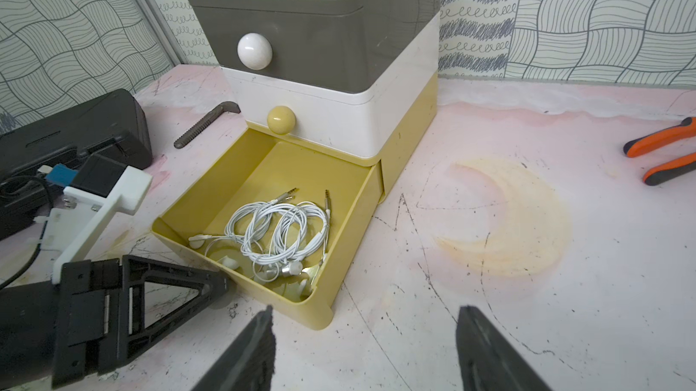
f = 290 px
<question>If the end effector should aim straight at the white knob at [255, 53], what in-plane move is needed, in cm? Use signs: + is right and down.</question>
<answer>(-9.6, -5.3)</answer>
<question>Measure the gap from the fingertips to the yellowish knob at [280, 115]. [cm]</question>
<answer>23.5</answer>
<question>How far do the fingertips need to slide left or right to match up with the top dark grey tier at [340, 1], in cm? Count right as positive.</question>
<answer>-1.8</answer>
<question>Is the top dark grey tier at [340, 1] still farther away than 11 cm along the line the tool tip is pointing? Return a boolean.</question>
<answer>True</answer>
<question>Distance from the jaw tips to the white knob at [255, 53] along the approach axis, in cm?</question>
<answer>19.5</answer>
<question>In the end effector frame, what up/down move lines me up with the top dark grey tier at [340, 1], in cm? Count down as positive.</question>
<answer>-9.0</answer>
